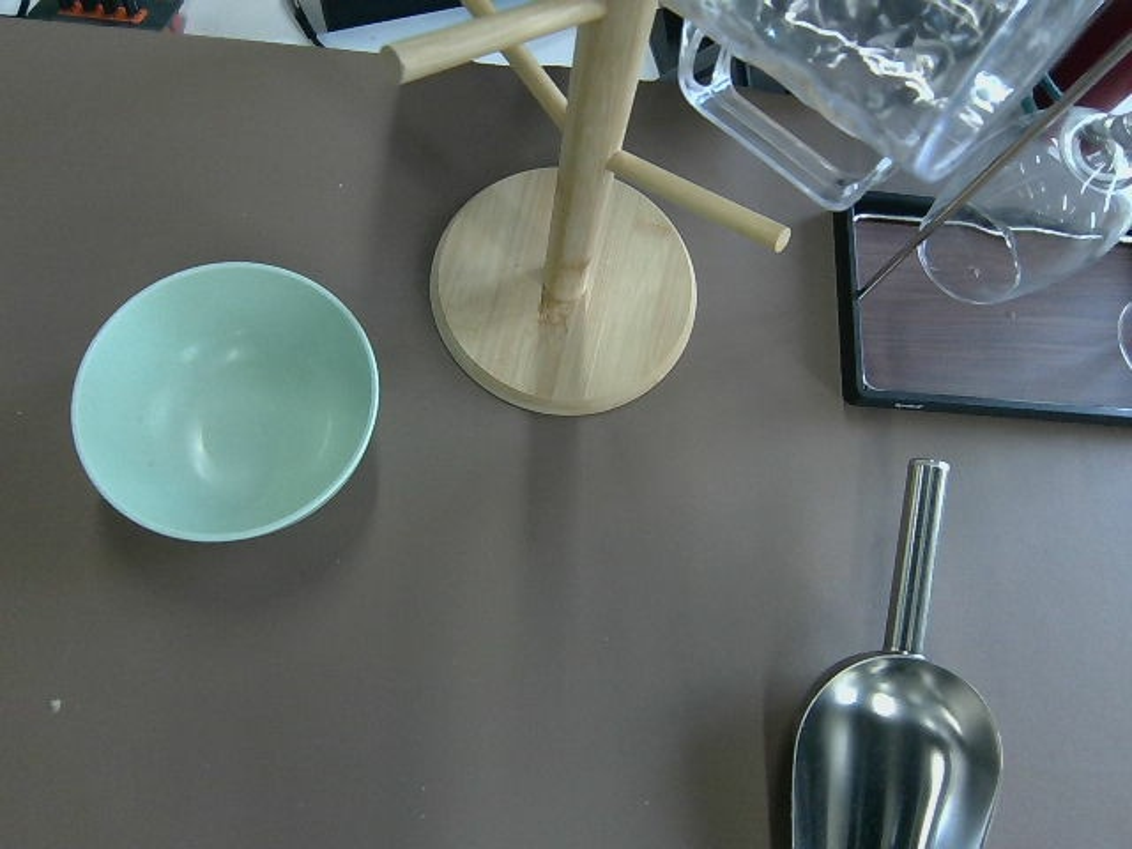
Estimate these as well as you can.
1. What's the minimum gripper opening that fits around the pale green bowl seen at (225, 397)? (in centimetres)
Probably around 13.3 centimetres.
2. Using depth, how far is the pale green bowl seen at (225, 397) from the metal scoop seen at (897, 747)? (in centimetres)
That's roughly 36.7 centimetres.
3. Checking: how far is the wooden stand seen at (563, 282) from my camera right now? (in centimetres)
The wooden stand seen at (563, 282) sits about 43.1 centimetres away.
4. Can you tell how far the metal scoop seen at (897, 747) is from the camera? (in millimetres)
Approximately 378 millimetres.
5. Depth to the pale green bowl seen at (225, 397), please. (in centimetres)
About 41.5 centimetres.
